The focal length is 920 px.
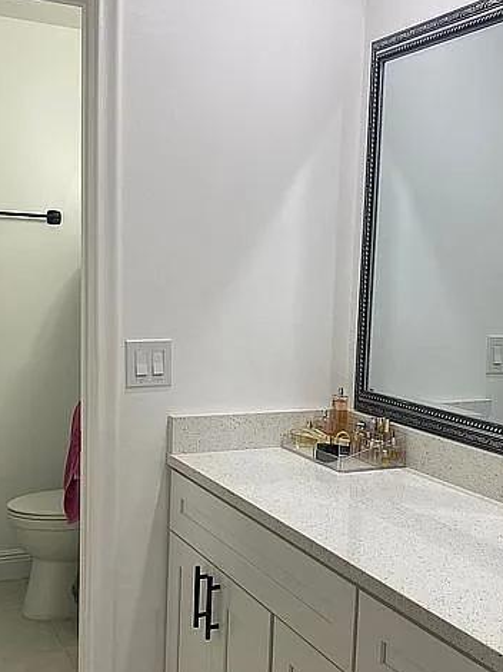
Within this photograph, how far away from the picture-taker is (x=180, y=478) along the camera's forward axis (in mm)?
2373

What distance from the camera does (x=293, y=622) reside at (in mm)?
1812

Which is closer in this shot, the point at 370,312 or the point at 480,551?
the point at 480,551

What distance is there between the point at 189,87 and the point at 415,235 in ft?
2.26

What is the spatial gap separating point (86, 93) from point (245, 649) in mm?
1377

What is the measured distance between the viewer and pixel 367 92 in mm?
2585

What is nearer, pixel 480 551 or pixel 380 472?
pixel 480 551

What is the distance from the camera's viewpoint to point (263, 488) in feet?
6.90

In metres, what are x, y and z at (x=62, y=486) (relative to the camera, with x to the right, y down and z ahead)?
(-0.81, 0.64, 3.92)

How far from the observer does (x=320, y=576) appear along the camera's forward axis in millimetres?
1719

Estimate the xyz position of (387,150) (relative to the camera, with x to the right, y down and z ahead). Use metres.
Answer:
(0.37, -0.49, 2.50)

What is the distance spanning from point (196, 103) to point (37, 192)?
5.21 feet

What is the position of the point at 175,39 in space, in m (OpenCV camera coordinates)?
(-0.19, -0.74, 2.37)

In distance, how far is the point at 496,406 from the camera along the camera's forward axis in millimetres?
2105

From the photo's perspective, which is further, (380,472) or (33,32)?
(33,32)

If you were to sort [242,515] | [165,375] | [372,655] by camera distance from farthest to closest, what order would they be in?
[165,375], [242,515], [372,655]

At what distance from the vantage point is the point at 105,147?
2.30 m

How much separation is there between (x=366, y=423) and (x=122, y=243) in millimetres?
818

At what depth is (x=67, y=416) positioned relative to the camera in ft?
12.9

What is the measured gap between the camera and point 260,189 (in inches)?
98.3

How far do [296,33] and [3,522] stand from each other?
238 centimetres

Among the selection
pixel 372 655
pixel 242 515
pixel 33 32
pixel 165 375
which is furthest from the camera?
pixel 33 32

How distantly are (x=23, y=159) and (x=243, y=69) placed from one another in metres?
1.60
